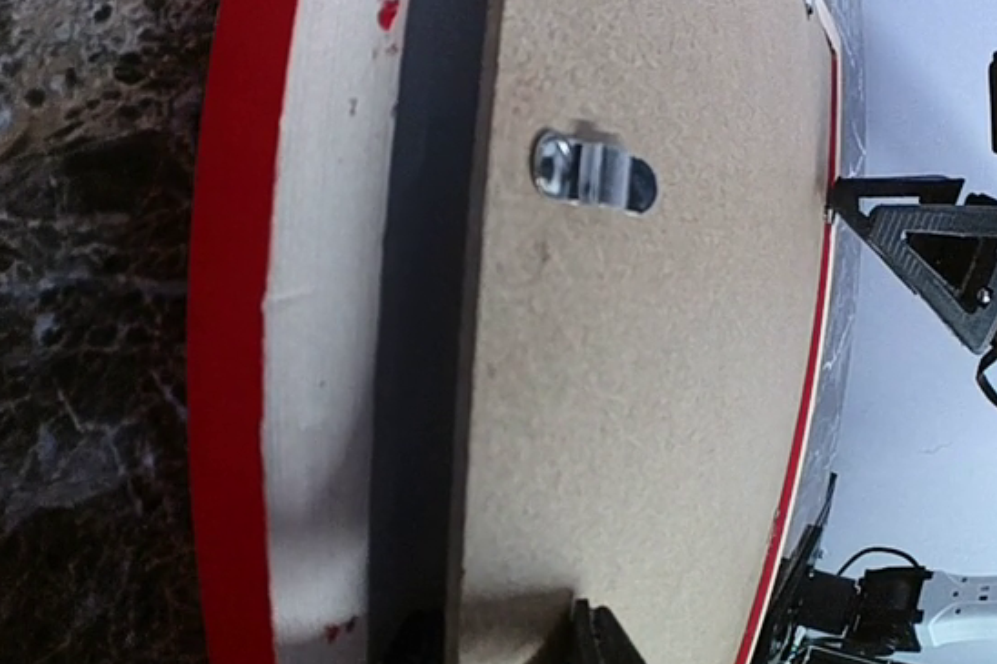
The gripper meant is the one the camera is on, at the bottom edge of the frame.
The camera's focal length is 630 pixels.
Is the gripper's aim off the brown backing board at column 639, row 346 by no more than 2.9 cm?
no
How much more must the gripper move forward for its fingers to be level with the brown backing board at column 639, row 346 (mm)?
41 mm
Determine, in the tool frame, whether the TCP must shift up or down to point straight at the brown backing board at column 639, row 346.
up
